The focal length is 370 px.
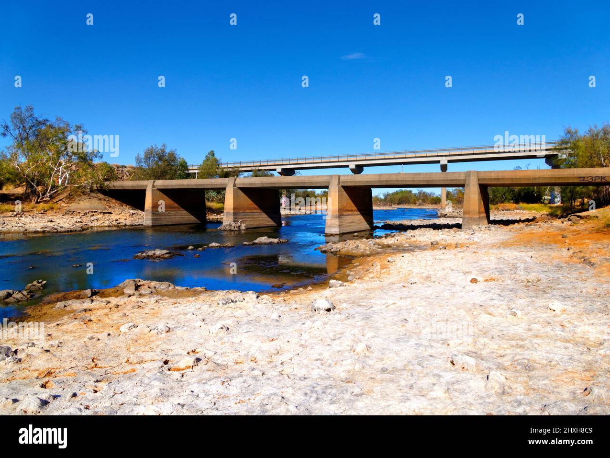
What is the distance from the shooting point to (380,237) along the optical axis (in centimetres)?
3586

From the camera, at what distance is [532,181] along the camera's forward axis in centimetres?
3627

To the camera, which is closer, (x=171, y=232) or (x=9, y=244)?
(x=9, y=244)

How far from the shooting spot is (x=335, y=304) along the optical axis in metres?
11.0

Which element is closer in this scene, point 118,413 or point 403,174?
point 118,413

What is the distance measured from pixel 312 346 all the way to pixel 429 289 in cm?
618

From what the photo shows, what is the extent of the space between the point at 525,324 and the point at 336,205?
36.5m

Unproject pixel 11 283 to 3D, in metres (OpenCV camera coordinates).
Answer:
(-14.55, 2.71, 18.56)

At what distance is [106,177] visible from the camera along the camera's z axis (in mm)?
61034

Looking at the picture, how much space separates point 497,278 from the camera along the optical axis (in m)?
13.0

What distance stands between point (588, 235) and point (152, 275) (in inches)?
1000

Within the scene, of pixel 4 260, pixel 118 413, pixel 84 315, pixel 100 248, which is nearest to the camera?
pixel 118 413

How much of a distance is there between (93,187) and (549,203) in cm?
8119

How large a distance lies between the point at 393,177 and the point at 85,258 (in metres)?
31.5

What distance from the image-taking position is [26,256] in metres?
26.9

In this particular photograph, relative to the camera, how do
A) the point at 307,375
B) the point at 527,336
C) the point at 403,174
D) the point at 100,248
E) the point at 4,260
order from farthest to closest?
the point at 403,174 > the point at 100,248 > the point at 4,260 > the point at 527,336 > the point at 307,375

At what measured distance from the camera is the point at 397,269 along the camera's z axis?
17070 millimetres

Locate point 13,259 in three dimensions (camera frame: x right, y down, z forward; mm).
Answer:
(-20033, 2087, 25728)

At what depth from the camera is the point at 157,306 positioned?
39.5 feet

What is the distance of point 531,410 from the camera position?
15.2 ft

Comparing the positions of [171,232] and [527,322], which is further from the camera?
[171,232]

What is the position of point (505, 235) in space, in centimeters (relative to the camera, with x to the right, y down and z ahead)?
(1512, 52, 2813)

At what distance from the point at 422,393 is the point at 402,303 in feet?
17.9
